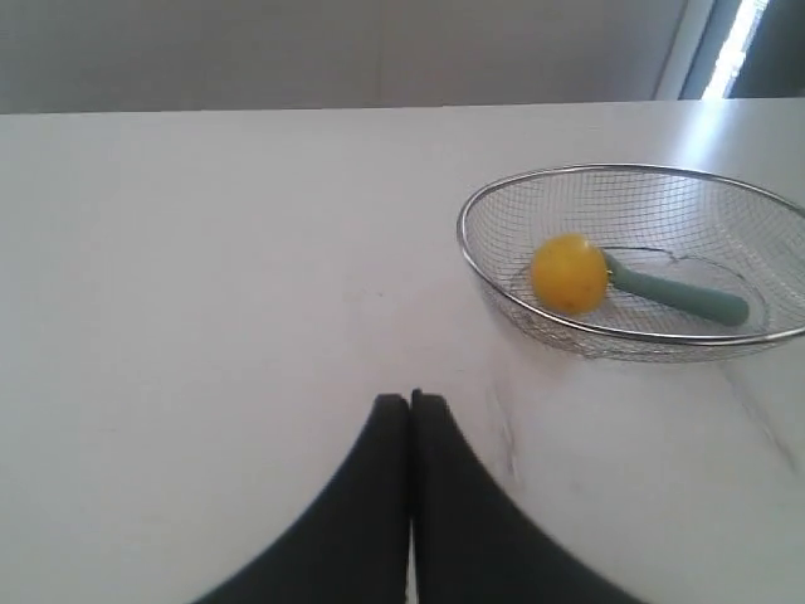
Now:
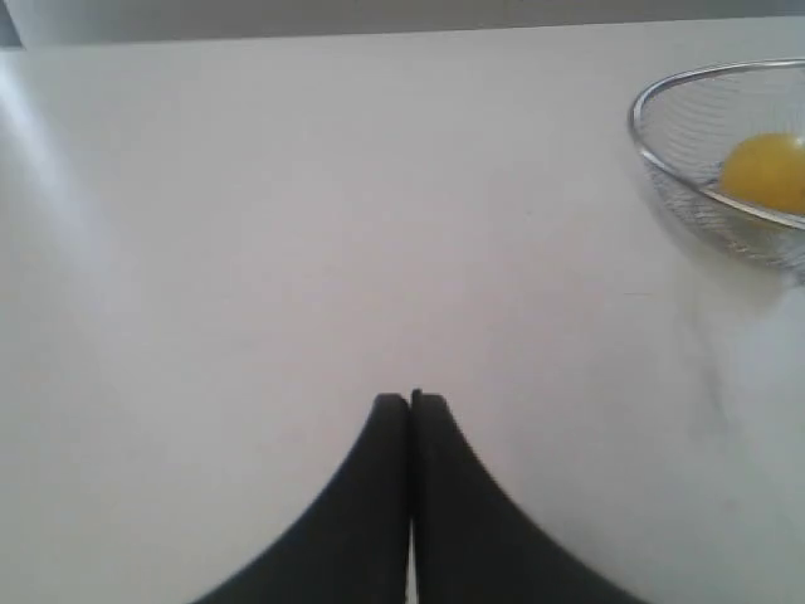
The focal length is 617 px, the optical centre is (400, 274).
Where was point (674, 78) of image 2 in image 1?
[490, 187]
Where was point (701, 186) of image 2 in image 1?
[504, 288]
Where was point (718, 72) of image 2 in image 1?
[523, 180]
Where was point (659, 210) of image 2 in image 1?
[480, 298]
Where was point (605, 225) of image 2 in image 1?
[438, 313]
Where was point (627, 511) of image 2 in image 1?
hidden
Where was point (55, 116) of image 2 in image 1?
out of view
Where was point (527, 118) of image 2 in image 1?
[377, 211]
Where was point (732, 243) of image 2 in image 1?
[531, 327]
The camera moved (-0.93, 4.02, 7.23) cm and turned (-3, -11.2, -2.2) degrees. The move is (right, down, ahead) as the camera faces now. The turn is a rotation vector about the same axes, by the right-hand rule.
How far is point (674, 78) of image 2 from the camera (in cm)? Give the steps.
In image 1: (490, 187)
Lens distortion: small
Corrected for the turn = (490, 187) rotated by (3, 11.2, 2.2) degrees = (624, 155)
Shift in y = 155 - 78 = 77 px
Pixels from centre = 155 - 274 = -119 px
Depth = (focal length · move down - pixels from centre · move ahead) / shift = (617 · 4.02 - (-119) · 7.23) / 77 = (2480.34 - (-860.37)) / 77 = 3340.71 / 77 = 43.4 cm
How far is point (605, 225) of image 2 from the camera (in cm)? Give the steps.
In image 1: (438, 313)
Lens distortion: small
Corrected for the turn = (438, 313) rotated by (3, 11.2, 2.2) degrees = (561, 285)
Shift in y = 285 - 225 = 60 px
Pixels from centre = 285 - 274 = 11 px
Depth = (focal length · move down - pixels from centre · move ahead) / shift = (617 · 4.02 - 11 · 7.23) / 60 = (2480.34 - 79.53) / 60 = 2400.81 / 60 = 40.0 cm
